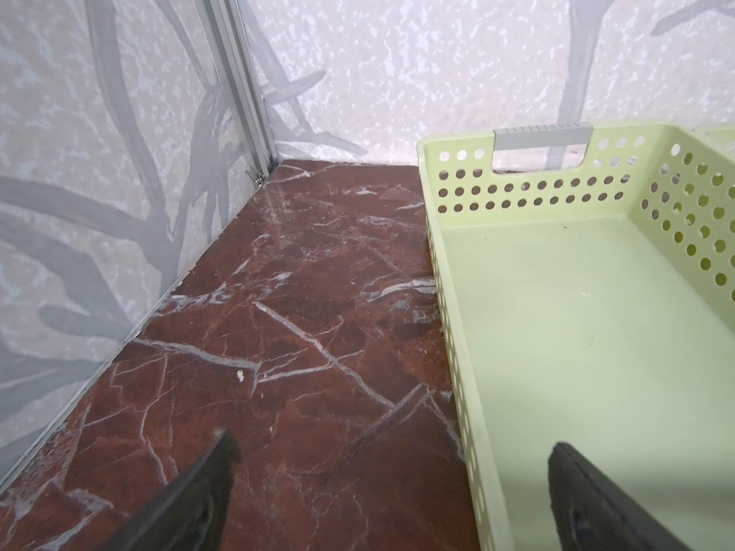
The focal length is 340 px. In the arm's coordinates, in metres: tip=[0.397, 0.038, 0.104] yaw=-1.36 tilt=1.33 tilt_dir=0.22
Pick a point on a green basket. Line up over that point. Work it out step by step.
Green basket: pixel (656, 299)
Going straight down, the gripper lands at: (397, 548)
Gap right in the picture ≈ 0.191 m
Gap up in the picture ≈ 0.134 m
Picture right, in the arm's axes = (cos(yaw), sin(yaw)) = (cos(-1.36), sin(-1.36)) = (0.209, -0.978)
Picture up, in the arm's axes = (-sin(yaw), cos(yaw)) = (0.978, 0.209)
Move = gap right × picture right + gap up × picture up = 0.191 × (0.209, -0.978) + 0.134 × (0.978, 0.209) = (0.171, -0.159) m
Target = tip + move = (0.397, 0.038) + (0.171, -0.159) = (0.568, -0.121) m
Distance to move = √(0.171² + (-0.159)²) = 0.233 m
Lined up before the move (within 0.02 m)? 0.233 ≥ 0.02, so no
